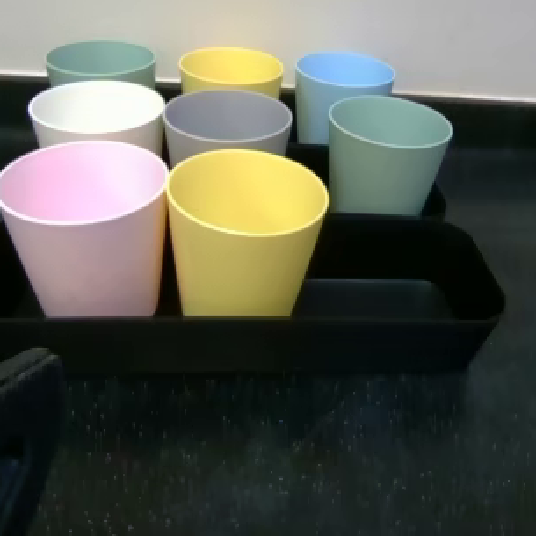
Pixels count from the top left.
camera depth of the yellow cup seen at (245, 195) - 31 cm
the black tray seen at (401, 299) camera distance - 35 cm
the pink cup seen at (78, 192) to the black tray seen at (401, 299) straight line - 20 cm
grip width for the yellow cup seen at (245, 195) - 6 cm
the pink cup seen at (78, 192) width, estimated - 7 cm
